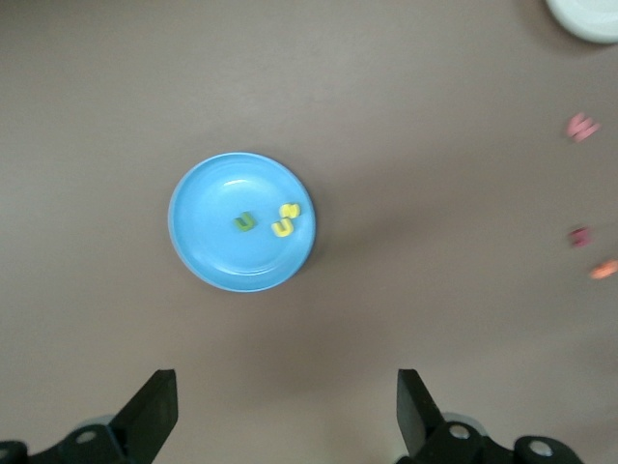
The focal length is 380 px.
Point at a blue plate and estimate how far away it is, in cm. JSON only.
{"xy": [226, 202], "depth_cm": 52.4}
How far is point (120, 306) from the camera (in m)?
0.572
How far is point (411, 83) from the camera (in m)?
0.489
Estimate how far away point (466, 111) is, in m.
0.499
